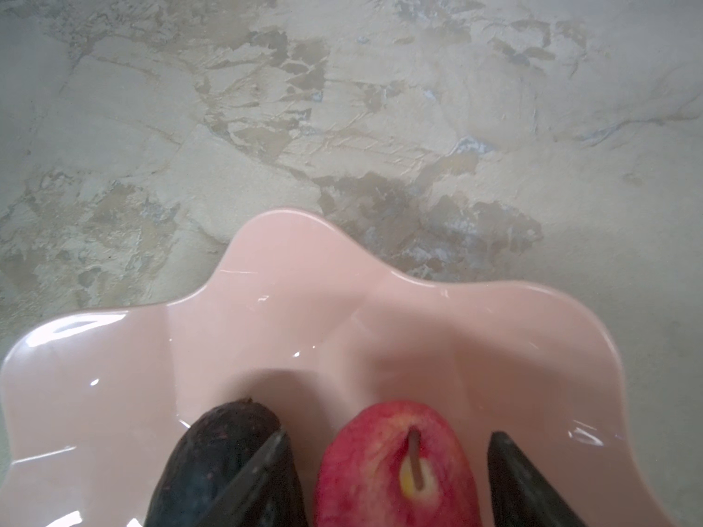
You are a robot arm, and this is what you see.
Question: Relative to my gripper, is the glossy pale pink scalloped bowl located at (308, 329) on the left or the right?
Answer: left

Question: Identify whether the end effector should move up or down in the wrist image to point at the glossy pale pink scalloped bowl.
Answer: up

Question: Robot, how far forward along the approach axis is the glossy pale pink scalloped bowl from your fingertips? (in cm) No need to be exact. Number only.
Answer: 4

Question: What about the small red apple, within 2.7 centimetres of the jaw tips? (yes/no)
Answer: Yes.

